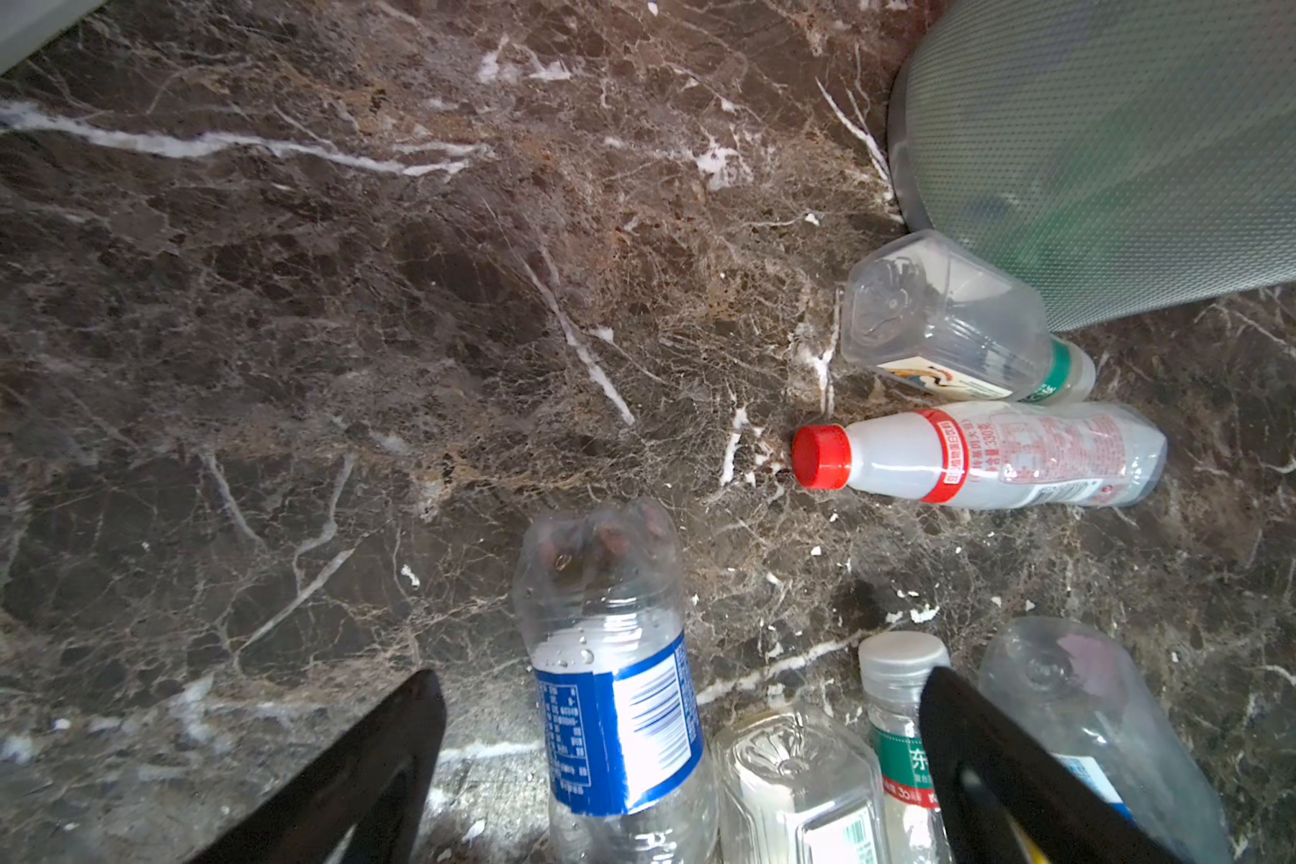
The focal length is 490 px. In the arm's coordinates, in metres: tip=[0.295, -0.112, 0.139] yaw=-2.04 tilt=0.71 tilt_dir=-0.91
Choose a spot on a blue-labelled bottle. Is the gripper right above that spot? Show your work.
Blue-labelled bottle: pixel (621, 718)
Going straight down, the gripper lands at: (599, 622)
Gap right in the image ≈ 0.009 m
Gap up in the image ≈ -0.028 m
Image right, in the arm's axes = (cos(yaw), sin(yaw)) = (cos(-2.04), sin(-2.04)) = (-0.452, -0.892)
Image up, in the arm's axes = (-sin(yaw), cos(yaw)) = (0.892, -0.452)
Move = gap right × image right + gap up × image up = 0.009 × (-0.452, -0.892) + (-0.028) × (0.892, -0.452) = (-0.029, 0.005) m
Target = tip + move = (0.295, -0.112) + (-0.029, 0.005) = (0.266, -0.107) m
Length of the move = √((-0.029)² + 0.005²) = 0.029 m
Lined up (within 0.02 m)? 0.029 ≥ 0.02, so no
